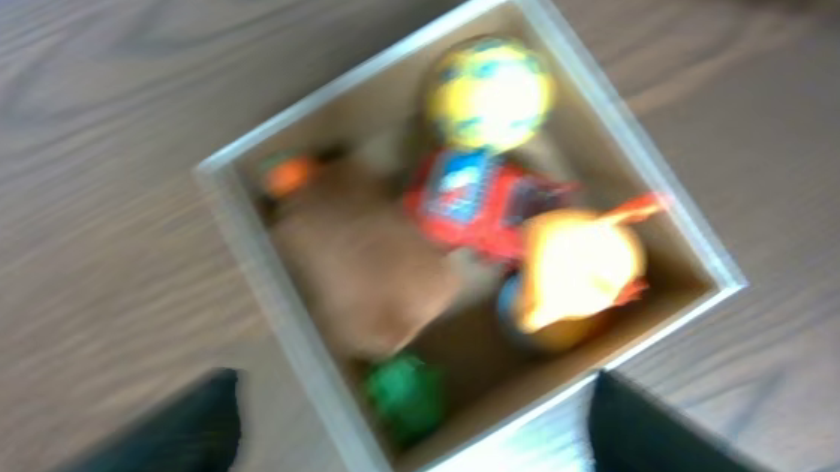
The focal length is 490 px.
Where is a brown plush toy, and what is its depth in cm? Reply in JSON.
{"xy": [378, 276], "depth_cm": 24.0}
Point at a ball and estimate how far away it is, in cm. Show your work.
Pixel: (490, 86)
Endpoints: (485, 148), (495, 37)
Size in pixels = √((495 - 485)² + (148 - 37)²) = 111 px
Real size ≈ 5.9 cm
Depth = focal length · real size / size in pixels = 490 · 5.9 / 111 = 26.0 cm
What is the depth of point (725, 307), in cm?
31.2
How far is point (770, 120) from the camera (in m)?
0.328
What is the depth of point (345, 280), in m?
0.240
